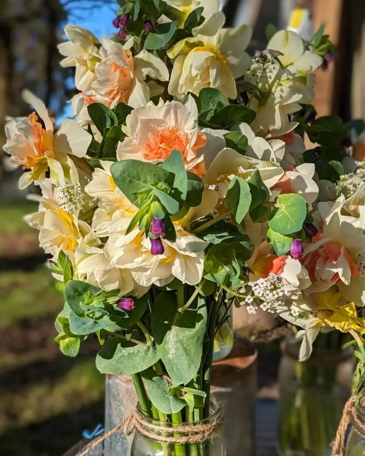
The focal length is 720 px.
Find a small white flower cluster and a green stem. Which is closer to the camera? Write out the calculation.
Small white flower cluster: pixel (267, 294), depth ≈ 56.0 cm
Green stem: pixel (210, 356), depth ≈ 63.3 cm
Compare the depths: 56.0 < 63.3
Answer: small white flower cluster
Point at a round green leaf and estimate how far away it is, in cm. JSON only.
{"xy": [288, 213], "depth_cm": 53.6}
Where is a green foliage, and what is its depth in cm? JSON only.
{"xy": [179, 335], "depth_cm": 59.9}
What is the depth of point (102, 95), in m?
0.607
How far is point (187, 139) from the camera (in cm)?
53.2
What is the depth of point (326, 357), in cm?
88.1
